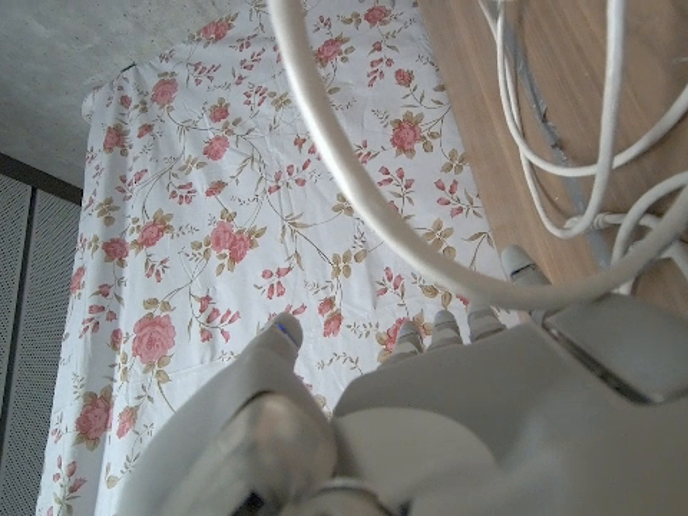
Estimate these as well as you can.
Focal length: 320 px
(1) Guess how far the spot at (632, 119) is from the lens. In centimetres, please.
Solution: 14.1
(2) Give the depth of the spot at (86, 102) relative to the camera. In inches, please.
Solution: 38.3
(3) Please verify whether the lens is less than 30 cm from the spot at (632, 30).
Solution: yep
